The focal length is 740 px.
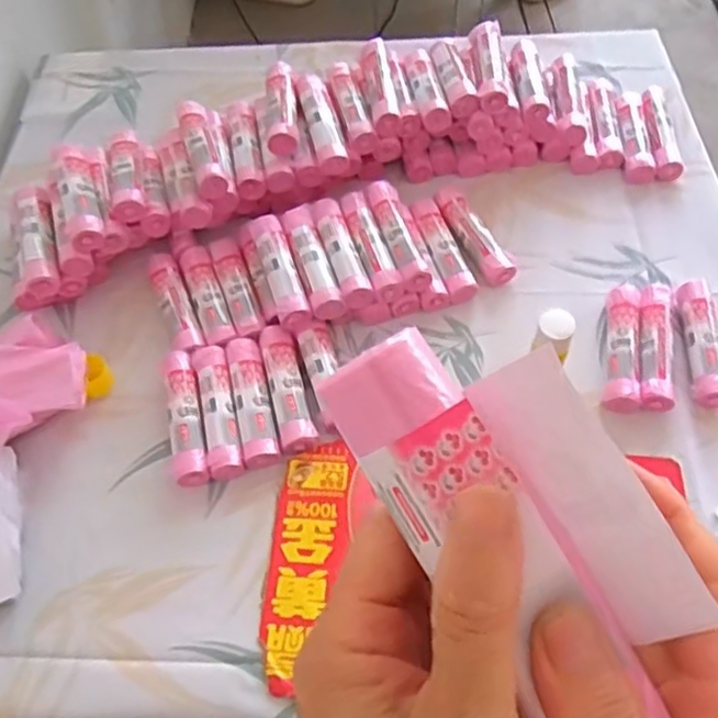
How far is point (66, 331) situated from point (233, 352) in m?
0.160

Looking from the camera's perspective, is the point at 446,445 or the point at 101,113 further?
the point at 101,113

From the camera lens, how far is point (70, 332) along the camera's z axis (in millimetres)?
678

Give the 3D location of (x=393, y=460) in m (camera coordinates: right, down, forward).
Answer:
(0.009, 0.025, 0.183)

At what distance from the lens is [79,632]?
1.752 feet

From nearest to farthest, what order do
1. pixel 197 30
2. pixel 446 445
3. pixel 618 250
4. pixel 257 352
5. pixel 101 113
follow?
pixel 446 445 < pixel 257 352 < pixel 618 250 < pixel 101 113 < pixel 197 30

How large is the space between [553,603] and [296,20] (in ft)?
5.388

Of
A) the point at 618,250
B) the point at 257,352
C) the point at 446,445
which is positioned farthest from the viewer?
the point at 618,250

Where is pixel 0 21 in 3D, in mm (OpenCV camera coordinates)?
(-398, -375, 822)

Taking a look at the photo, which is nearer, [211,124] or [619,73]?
[211,124]

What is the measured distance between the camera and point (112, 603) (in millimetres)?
540

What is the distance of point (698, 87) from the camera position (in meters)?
1.431

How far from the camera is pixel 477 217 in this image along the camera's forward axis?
28.19 inches

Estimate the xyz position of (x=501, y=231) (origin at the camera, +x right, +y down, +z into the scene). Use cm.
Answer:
(13.8, -12.4, 72.0)

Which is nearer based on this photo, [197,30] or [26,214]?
[26,214]

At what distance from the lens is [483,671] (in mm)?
166

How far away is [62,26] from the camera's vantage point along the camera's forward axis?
3.185ft

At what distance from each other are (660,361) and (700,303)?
7.9cm

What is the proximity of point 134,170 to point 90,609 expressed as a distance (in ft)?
1.266

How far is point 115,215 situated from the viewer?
2.182 ft

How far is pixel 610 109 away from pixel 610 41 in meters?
0.149

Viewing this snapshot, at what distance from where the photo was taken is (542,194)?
0.748 m

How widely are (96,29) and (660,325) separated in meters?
0.915
